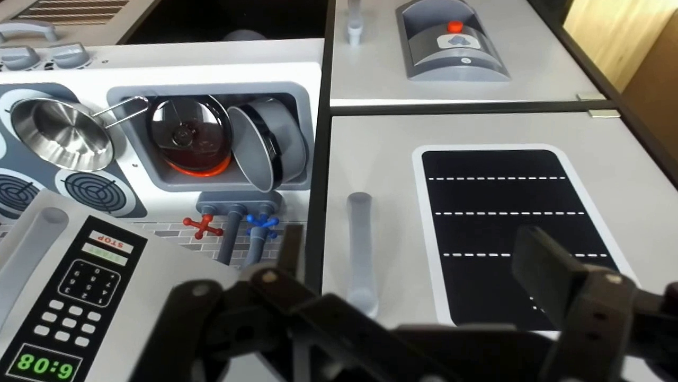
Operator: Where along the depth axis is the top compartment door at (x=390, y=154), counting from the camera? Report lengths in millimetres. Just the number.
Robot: 350
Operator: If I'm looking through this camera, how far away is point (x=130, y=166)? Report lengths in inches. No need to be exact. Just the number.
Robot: 23
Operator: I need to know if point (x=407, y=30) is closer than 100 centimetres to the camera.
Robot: yes
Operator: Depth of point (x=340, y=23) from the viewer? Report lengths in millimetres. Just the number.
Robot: 525
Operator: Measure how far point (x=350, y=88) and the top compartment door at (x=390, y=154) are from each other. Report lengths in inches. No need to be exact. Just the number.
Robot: 4
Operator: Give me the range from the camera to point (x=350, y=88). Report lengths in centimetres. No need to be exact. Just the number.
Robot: 42
